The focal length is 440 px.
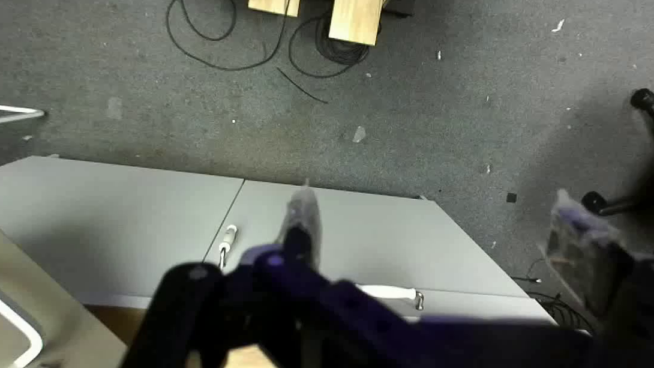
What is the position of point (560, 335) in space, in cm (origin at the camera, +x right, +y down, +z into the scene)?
(4.9, 3.2, 9.1)

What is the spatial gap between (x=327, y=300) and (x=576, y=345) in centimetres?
5.2

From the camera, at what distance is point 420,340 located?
3.12 inches

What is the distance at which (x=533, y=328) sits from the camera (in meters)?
0.09

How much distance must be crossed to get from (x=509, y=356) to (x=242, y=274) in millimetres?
68

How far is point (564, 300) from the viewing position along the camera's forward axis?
167.3 centimetres

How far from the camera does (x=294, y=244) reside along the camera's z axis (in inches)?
5.04

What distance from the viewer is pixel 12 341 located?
0.36 metres

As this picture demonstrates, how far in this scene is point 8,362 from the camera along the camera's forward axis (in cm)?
36.2

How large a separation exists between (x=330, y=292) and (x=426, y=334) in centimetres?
2.3

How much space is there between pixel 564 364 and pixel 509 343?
10 millimetres

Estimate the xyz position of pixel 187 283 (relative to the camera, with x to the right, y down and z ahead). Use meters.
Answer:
(-0.033, 0.023, 0.105)

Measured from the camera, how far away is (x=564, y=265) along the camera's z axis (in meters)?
0.15

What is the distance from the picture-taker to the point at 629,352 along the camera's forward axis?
0.248ft

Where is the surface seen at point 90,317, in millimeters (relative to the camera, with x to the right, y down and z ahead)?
(-244, 138, 464)

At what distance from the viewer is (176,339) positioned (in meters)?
0.09
